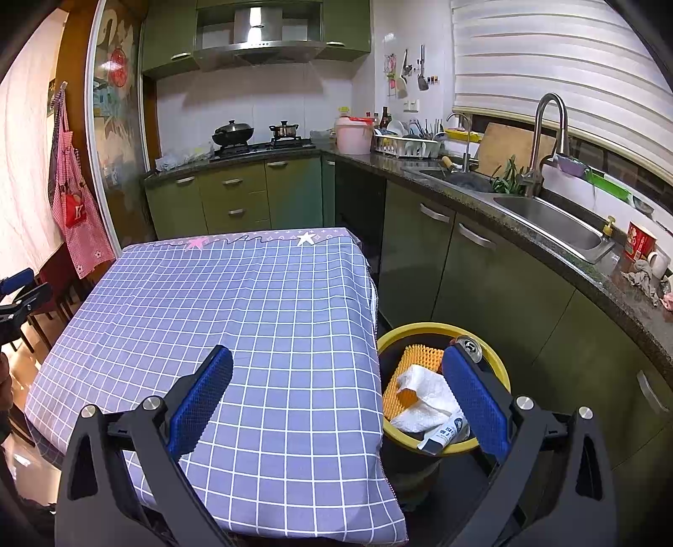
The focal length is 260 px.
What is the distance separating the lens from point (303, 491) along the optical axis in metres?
0.172

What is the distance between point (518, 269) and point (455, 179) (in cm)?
49.1

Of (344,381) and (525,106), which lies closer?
(344,381)

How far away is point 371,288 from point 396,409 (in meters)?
0.217

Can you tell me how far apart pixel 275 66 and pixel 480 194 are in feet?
6.383

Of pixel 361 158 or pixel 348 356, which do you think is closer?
pixel 348 356

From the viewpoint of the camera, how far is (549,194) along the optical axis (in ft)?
2.345

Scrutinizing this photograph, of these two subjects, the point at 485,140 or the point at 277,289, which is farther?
the point at 485,140

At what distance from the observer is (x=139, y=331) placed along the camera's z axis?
12.91 inches

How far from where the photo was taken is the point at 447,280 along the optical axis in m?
0.745

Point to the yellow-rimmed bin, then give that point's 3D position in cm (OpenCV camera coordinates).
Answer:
[496,362], at (25.1, 13.1, 33.0)

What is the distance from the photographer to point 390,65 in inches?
54.22

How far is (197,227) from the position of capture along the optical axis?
1.608m

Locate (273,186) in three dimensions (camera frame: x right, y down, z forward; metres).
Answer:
(-0.413, -0.617, 1.644)

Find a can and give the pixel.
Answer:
(469,347)

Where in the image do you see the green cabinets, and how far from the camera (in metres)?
[484,274], 0.591 metres

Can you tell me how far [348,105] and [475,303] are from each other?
2.069 m

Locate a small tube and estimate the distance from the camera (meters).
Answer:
(446, 434), 0.226 meters

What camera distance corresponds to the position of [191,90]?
1.429m

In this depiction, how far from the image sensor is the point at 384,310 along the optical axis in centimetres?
124.6

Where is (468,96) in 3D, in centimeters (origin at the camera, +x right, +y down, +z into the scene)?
(72.4, -97.9, 101.3)
